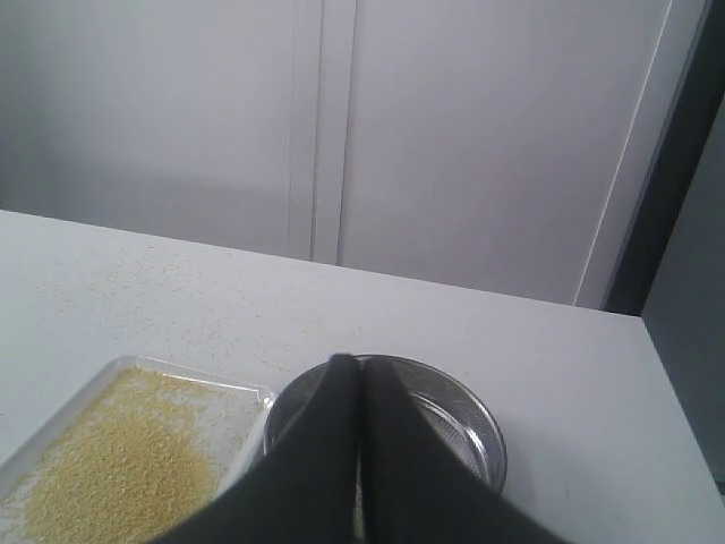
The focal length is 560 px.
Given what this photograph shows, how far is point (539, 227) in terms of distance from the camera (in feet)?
3.609

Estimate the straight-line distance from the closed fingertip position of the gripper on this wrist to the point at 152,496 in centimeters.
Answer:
42.4

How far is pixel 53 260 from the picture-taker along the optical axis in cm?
80.6

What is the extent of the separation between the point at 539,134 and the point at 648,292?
37.5 cm

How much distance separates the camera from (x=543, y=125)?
1012mm

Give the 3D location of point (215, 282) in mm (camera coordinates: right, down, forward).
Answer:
(-201, 49, 775)

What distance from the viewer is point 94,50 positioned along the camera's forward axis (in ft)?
3.732

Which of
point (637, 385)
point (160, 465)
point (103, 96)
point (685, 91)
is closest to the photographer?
point (160, 465)

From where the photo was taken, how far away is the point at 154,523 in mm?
448

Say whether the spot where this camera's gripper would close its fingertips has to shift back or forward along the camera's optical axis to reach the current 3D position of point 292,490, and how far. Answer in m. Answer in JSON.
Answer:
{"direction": "back", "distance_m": 0.051}

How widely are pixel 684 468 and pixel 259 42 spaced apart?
93.3cm

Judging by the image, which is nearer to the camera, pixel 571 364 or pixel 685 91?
pixel 571 364

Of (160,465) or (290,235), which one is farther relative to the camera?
(290,235)

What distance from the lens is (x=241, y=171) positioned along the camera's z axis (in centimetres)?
118.4

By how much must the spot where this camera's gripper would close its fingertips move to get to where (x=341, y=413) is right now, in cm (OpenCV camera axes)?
(-0.3, -0.5, -3.0)

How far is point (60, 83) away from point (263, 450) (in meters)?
1.020

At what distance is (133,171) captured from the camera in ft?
4.112

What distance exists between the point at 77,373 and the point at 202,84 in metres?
0.692

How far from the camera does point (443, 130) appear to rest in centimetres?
105.2

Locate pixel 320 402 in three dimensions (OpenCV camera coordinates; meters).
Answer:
(-0.007, 0.026, 0.094)

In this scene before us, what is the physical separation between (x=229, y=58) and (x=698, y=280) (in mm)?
902

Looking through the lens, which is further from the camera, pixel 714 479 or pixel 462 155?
pixel 462 155

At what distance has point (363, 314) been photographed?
0.726 m

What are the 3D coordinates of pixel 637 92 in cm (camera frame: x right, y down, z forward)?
(47.0, -26.3, 95.8)

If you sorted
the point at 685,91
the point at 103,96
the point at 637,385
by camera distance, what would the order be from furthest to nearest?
the point at 103,96 → the point at 685,91 → the point at 637,385

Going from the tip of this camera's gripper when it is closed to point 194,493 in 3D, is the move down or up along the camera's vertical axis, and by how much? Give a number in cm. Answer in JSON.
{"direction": "down", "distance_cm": 17.5}

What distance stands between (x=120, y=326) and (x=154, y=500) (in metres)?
0.266
